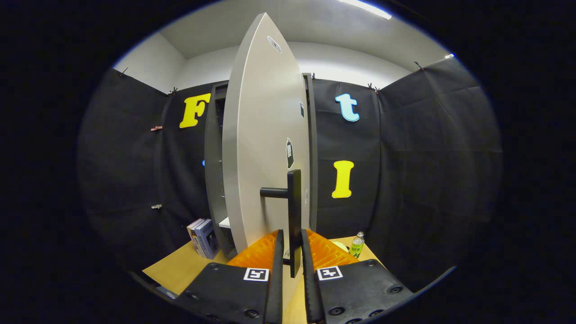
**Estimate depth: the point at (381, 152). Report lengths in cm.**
102.7

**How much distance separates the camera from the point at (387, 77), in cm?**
102.9

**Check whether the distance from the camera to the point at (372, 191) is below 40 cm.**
nope

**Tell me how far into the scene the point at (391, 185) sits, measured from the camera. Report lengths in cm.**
90.8

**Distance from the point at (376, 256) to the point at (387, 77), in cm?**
201.8

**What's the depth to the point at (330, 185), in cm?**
99.2

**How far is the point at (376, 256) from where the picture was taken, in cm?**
87.7

